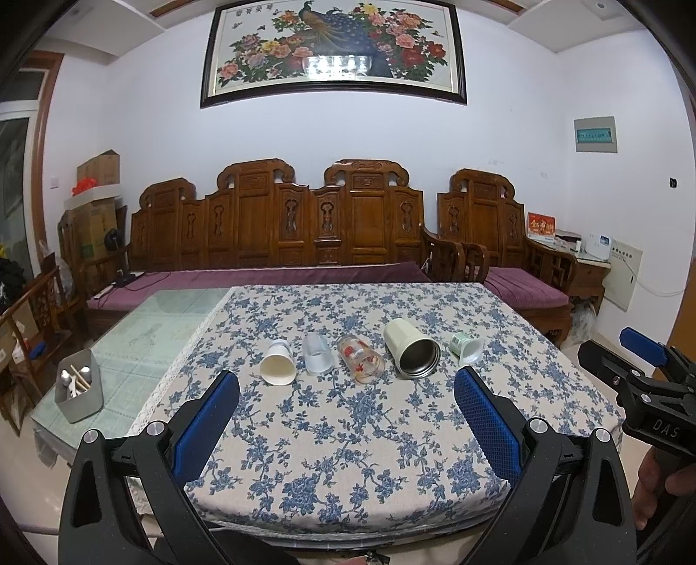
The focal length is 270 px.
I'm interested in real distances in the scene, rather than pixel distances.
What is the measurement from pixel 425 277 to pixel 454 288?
1.384 ft

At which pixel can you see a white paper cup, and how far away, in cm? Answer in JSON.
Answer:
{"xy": [278, 364], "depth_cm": 47.9}

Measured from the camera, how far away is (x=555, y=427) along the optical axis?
0.34 metres

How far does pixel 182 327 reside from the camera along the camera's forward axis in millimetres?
682

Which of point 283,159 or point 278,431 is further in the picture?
point 283,159

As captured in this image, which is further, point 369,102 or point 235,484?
point 369,102

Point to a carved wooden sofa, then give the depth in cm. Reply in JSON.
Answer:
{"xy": [278, 226], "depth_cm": 156.9}

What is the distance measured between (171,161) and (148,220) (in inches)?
18.27

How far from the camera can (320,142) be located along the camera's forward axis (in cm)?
146.4

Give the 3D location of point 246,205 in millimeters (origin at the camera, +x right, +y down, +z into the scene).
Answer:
(-635, -568, 1538)

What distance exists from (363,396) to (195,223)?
163.9 cm

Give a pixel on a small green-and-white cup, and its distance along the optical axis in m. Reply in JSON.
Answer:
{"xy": [466, 347], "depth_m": 0.535}

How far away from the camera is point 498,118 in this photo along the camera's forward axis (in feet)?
4.55

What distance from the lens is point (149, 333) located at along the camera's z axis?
2.090 ft

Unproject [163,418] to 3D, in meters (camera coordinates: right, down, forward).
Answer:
(-0.335, 0.225, 0.364)

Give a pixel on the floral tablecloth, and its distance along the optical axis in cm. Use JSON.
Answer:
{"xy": [348, 434], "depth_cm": 38.3}

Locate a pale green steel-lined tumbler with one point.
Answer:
(411, 347)

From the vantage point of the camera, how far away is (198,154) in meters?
1.43

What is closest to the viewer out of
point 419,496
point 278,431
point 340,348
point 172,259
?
point 419,496

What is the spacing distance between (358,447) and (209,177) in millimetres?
1800

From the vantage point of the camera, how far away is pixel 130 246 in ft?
5.00

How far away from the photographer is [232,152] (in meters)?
1.45

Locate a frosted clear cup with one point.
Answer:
(317,354)
